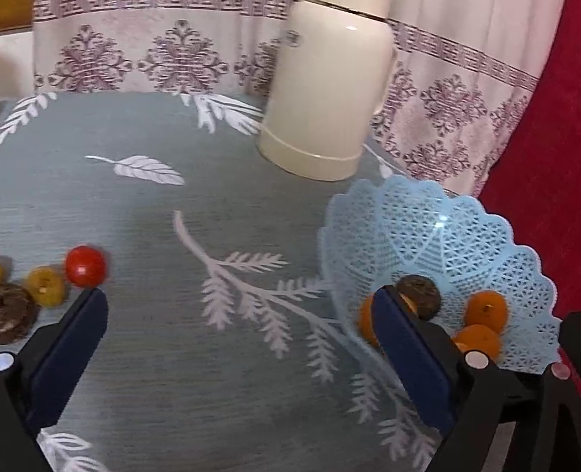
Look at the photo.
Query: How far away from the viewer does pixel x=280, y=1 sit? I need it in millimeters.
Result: 471
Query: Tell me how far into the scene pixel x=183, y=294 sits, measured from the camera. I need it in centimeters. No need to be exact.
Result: 22
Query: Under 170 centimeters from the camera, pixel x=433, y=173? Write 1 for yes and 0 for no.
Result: 1
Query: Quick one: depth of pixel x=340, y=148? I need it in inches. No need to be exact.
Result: 14
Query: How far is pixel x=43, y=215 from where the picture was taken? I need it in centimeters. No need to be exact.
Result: 23
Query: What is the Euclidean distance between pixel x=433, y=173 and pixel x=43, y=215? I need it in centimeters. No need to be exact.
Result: 80
